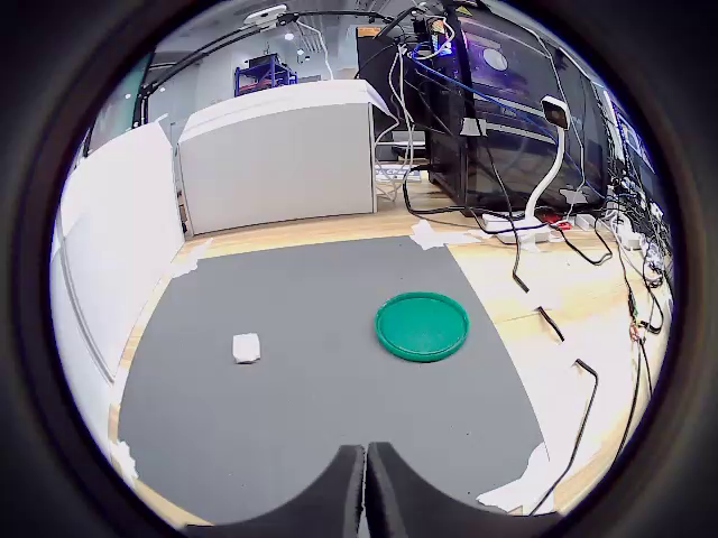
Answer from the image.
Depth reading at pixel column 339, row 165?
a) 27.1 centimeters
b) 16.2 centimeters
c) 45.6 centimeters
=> c)
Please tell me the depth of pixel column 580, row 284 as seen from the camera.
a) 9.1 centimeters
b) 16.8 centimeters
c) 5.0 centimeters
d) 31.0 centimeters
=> d)
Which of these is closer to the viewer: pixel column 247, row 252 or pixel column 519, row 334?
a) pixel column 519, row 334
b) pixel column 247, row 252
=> a)
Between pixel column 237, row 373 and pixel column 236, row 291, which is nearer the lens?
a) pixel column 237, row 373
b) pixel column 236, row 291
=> a)
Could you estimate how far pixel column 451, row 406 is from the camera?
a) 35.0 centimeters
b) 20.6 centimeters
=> b)
